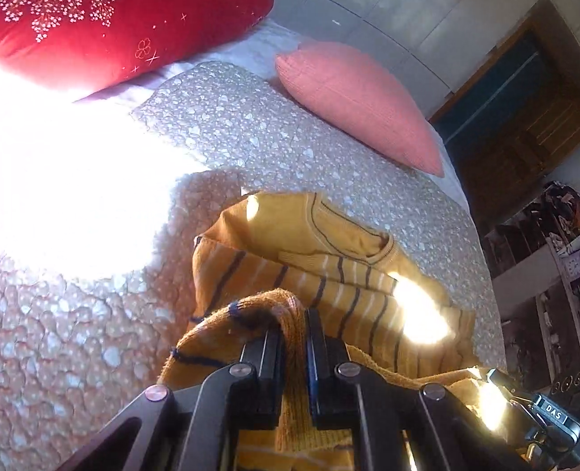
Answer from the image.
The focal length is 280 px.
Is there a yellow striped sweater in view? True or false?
True
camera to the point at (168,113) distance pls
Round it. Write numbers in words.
Thirty-four centimetres
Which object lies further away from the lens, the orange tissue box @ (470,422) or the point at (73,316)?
Not visible
